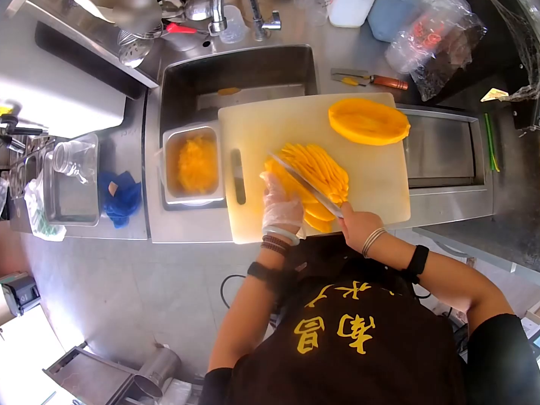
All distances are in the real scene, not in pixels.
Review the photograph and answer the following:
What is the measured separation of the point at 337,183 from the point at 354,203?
58mm

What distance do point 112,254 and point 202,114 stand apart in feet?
4.028

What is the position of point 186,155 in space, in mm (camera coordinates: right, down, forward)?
(-207, -114, 537)

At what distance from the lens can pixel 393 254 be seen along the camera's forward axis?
1.064ft

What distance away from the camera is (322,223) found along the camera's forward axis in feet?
1.554

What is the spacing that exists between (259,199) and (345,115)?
241 mm

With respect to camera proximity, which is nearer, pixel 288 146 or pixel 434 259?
pixel 434 259

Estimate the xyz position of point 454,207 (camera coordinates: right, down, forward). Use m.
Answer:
(0.733, 0.022, 0.710)

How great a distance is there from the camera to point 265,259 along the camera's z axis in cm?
37.2

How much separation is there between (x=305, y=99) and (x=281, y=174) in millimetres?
171

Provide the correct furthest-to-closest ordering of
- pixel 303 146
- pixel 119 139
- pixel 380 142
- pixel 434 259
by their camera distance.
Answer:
pixel 119 139 > pixel 303 146 > pixel 380 142 > pixel 434 259

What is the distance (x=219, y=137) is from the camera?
1.569 ft

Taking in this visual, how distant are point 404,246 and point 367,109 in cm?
26.0

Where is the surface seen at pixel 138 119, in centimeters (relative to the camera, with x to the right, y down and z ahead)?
(-36.3, -22.3, 53.0)

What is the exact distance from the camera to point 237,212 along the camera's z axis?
48.7cm

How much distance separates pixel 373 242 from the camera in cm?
35.1

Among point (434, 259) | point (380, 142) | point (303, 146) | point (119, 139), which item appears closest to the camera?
point (434, 259)

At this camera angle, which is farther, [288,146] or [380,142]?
[288,146]

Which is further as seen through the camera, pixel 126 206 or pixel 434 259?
pixel 126 206

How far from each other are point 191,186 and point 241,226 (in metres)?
0.172

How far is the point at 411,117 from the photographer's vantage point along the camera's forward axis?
2.475ft

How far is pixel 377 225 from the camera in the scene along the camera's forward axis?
0.374 meters

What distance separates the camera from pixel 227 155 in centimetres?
47.7
